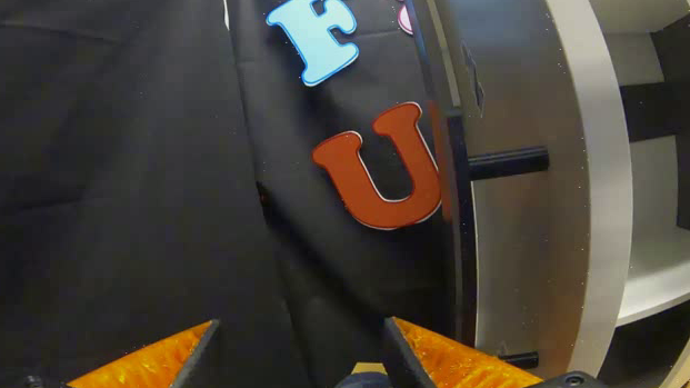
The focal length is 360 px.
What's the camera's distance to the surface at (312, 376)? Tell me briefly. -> Roughly 110.0 cm.
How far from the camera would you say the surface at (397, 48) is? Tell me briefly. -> Estimated at 90.5 cm.
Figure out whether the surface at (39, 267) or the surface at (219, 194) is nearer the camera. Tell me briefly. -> It's the surface at (39, 267).
